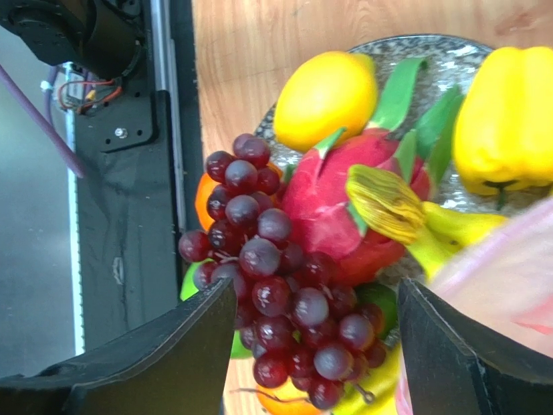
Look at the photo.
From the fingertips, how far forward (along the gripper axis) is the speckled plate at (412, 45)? 24.4 cm
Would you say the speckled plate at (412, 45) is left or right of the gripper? right
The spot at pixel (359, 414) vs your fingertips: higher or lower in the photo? lower
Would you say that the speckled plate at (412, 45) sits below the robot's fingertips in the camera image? no
